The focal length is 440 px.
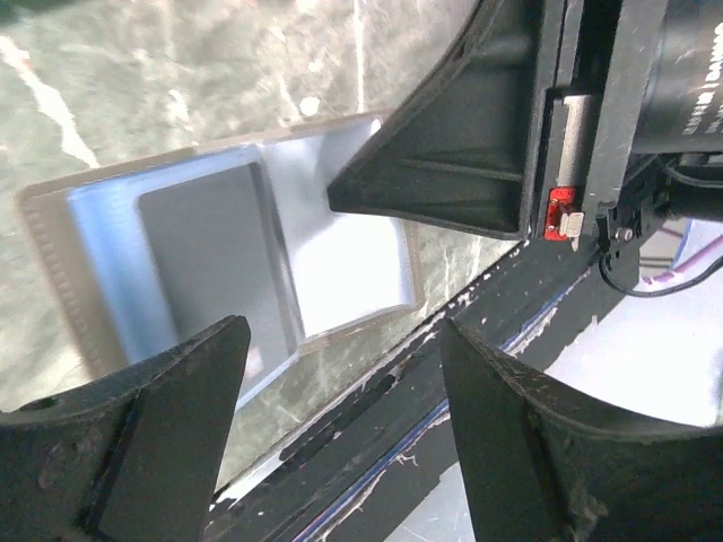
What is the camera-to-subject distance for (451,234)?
0.828 ft

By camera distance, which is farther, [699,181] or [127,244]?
[699,181]

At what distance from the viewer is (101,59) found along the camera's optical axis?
14.3 cm

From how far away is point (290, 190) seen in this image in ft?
0.62

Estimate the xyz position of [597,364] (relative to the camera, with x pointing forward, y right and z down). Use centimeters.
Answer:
(38.9, 20.9, 8.0)

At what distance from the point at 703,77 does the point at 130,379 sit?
0.531 feet

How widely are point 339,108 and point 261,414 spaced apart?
0.15 meters

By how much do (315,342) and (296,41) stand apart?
134 mm

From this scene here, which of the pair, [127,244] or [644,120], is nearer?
[644,120]

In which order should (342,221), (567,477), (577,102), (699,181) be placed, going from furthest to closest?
1. (699,181)
2. (342,221)
3. (577,102)
4. (567,477)

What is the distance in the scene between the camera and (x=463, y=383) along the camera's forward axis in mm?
115

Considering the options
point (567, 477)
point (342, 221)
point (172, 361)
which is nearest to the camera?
point (567, 477)

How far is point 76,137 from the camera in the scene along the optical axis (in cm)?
14.5

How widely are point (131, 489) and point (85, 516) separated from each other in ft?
0.04

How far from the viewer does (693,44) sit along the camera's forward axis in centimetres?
11.7

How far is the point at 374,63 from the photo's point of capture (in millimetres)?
198

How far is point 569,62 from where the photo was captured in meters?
0.12

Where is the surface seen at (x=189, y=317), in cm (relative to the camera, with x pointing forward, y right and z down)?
(17.2, -6.7, 1.7)

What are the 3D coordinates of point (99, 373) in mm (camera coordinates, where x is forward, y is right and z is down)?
(167, -99, 38)

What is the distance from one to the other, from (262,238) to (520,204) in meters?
0.10

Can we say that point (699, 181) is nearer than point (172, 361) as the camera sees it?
No

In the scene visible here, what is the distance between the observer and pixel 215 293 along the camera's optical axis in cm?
17.7

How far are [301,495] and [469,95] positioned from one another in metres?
0.21
